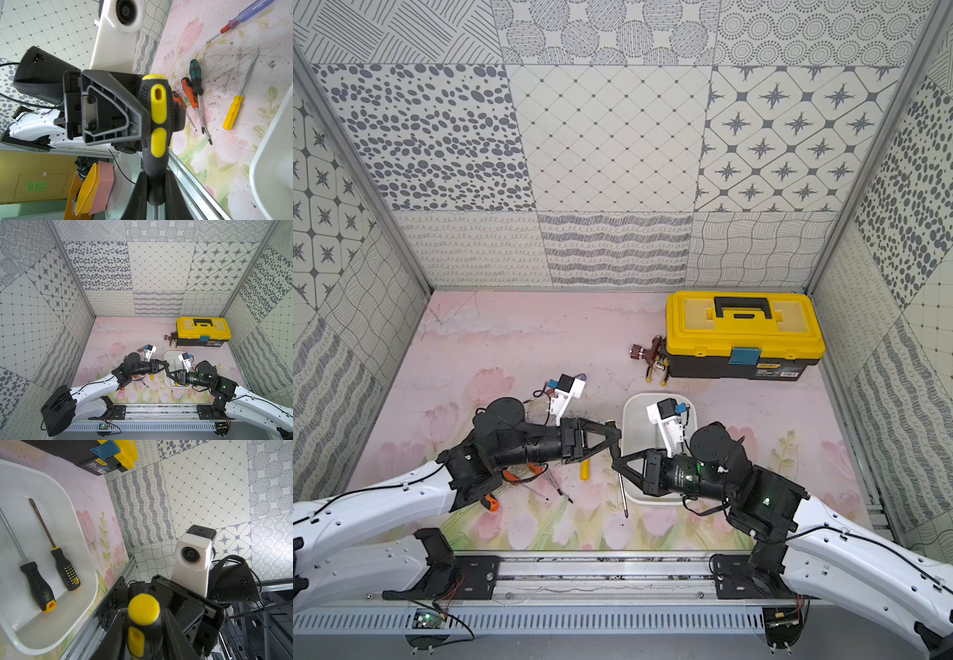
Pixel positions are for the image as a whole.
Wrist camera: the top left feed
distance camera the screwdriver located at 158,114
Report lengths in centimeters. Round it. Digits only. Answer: 8
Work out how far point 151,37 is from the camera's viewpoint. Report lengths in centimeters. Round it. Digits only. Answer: 68
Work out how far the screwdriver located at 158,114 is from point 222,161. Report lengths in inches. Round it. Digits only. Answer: 10
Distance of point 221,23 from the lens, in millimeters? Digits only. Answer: 328
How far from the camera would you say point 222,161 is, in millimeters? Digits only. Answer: 251
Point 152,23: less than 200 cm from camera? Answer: yes
